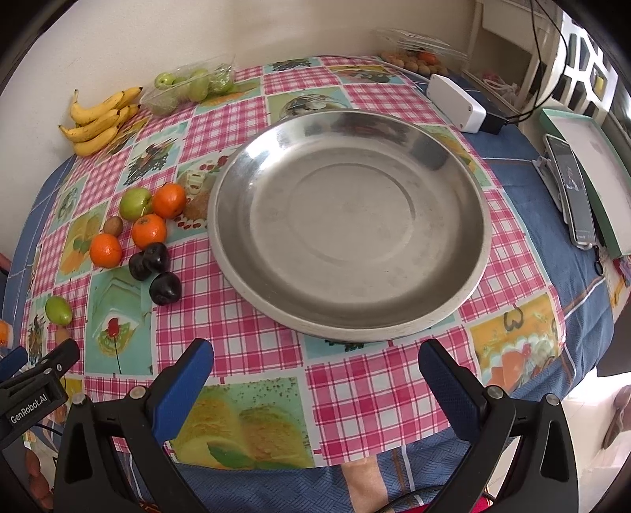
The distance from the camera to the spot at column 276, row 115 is 274 millimeters.
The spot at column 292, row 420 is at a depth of 139 millimeters.
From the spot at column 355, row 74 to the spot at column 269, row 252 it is 369 millimeters.
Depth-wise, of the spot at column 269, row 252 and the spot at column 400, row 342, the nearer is the spot at column 400, row 342.
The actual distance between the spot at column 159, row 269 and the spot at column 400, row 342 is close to 202 millimeters.
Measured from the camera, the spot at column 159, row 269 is 178 millimeters away.
